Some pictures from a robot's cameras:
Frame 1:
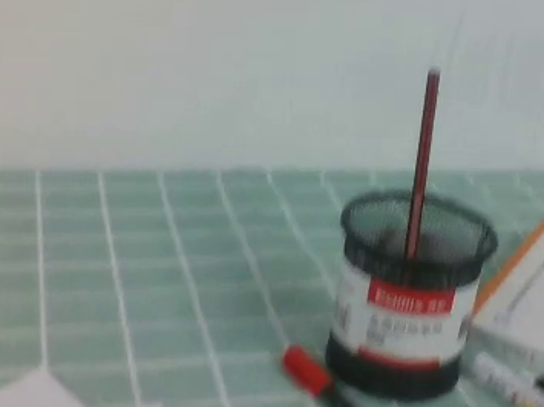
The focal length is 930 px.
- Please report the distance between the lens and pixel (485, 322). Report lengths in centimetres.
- 59.8cm
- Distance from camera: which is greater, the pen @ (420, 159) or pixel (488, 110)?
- pixel (488, 110)
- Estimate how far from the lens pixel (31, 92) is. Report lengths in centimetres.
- 74.8cm
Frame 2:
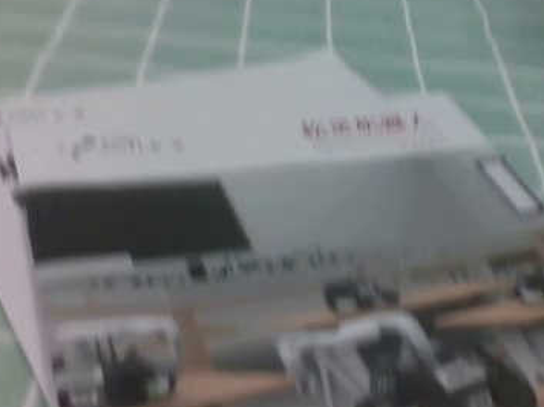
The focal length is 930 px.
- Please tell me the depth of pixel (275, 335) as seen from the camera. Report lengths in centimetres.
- 32.2cm
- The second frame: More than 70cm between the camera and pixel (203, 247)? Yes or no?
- no
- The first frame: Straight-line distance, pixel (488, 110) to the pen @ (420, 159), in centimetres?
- 30.0cm
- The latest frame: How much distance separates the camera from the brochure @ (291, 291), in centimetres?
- 34.2cm
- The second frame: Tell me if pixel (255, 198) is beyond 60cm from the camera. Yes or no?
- no
